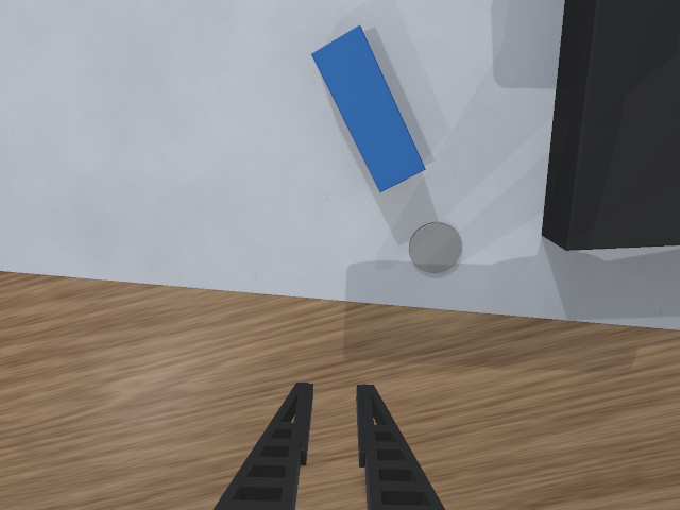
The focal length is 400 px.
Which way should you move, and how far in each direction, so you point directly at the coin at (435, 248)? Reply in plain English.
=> Shift 44mm right and 45mm up.
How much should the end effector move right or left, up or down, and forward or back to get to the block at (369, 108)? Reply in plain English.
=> Should be 13mm right, 104mm up and 30mm forward.
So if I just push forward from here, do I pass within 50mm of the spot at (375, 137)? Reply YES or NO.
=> NO.
